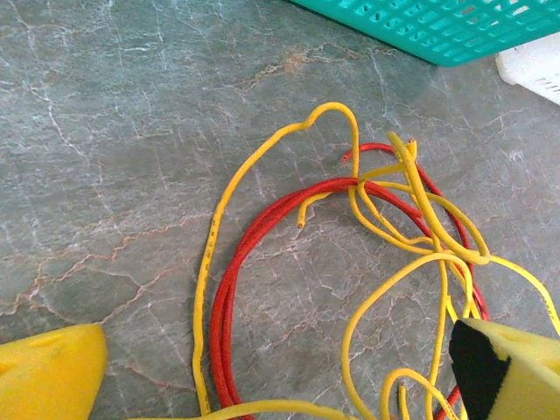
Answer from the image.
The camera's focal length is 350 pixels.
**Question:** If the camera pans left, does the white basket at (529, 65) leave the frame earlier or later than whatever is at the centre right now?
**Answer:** Earlier

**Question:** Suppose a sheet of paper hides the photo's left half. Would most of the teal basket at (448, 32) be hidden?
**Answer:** No

